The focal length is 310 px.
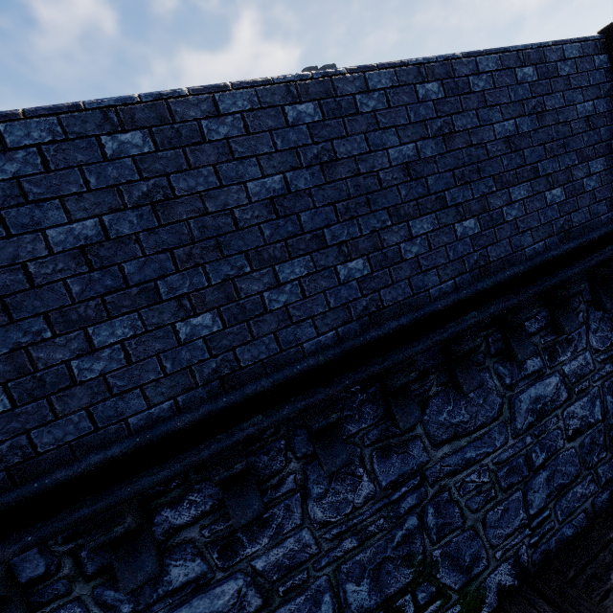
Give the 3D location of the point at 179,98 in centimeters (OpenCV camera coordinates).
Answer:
(-102, -167, 246)

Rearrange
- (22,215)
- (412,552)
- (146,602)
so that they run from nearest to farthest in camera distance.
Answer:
(22,215) < (146,602) < (412,552)

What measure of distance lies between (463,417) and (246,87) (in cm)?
446

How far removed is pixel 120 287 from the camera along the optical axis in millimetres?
2332

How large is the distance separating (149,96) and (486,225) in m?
3.53

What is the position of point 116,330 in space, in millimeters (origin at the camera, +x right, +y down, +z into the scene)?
(-1442, 185, 2324)

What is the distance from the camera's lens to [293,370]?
107 inches

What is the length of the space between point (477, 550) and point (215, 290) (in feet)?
15.9

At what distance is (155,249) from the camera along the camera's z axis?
2410 mm

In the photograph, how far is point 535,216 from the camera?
3766 millimetres

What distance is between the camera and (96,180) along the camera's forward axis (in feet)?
7.48

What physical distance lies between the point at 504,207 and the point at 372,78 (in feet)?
6.82

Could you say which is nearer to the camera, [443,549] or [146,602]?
[146,602]

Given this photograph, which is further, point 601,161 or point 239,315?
point 601,161

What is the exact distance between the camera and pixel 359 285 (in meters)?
2.99

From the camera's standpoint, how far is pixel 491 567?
13.9 feet

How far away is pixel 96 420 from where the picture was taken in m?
2.29

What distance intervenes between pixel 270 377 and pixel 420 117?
305 cm

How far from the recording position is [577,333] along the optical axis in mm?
4773

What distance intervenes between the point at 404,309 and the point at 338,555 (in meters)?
2.88

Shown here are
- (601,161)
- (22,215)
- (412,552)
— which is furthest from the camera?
(601,161)

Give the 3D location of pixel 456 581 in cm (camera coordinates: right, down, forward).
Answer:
(197, 362, 403)
